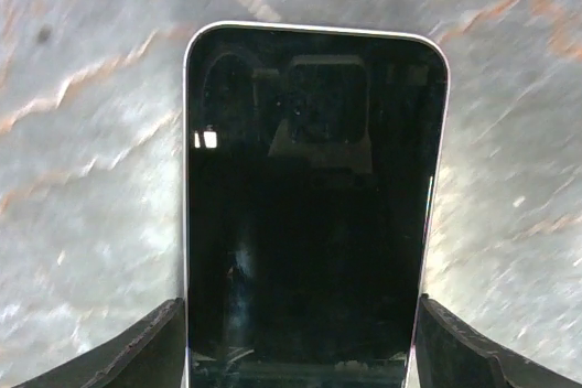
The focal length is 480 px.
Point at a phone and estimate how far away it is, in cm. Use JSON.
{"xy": [315, 101], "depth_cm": 13.2}
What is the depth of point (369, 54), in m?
0.129
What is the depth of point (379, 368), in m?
0.156
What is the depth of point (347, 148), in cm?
13.6
